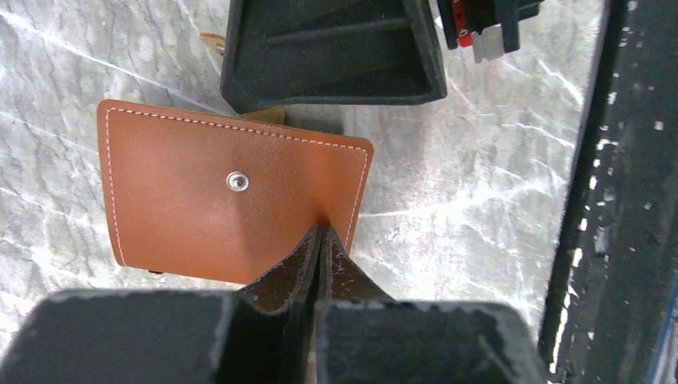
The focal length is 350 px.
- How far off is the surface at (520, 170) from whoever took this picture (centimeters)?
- 17.2 cm.
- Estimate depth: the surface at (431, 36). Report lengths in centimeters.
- 8.1 cm.
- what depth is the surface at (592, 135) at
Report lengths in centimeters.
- 17.1 cm.
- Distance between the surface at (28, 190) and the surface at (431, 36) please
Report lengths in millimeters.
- 188 mm.
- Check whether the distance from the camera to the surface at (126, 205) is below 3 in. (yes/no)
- No.
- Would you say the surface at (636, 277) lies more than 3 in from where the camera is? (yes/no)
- Yes.
